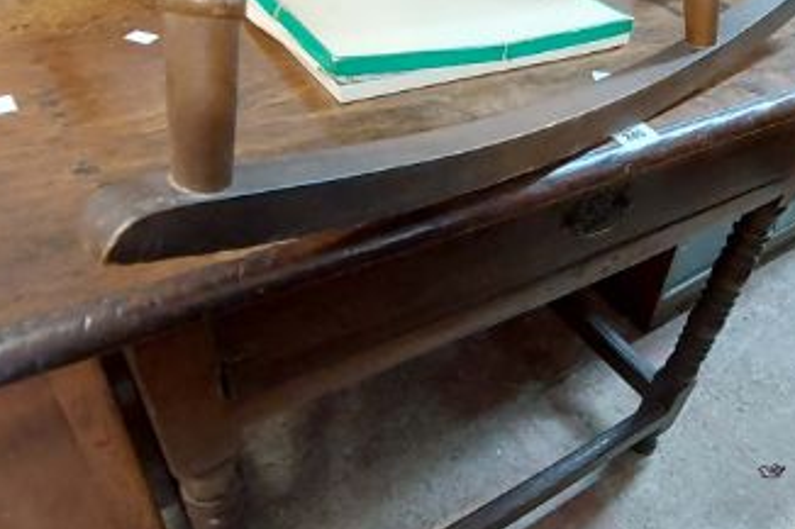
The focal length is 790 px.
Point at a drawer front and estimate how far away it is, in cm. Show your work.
Location: (481, 262)
Opposite edges: (223, 359), (793, 149)
Size in pixels = √((793 − 223)² + (359 − 149)²) = 607 px
True size ≈ 51.4 cm
Depth = focal length × true size / size in pixels = 790 × 51.4 / 607 = 66.9 cm
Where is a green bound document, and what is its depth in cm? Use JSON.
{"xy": [413, 10], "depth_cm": 69.6}
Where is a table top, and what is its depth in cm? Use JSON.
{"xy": [108, 125], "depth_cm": 61.1}
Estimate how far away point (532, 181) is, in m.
0.584
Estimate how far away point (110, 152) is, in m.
0.585
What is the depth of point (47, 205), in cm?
53.3
